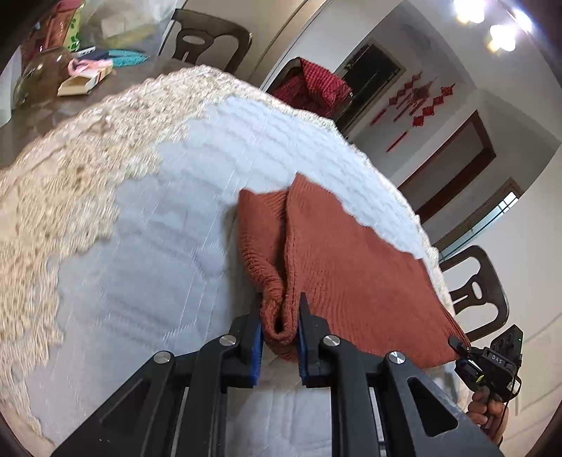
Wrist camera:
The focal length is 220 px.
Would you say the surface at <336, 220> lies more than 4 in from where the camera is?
yep
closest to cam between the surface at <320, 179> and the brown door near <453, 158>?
the surface at <320, 179>
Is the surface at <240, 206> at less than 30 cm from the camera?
yep
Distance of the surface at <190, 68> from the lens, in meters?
approx. 0.381 m
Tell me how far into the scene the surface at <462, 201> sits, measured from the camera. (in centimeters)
approx. 213.3 cm
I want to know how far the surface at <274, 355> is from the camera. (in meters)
approx. 0.125 m
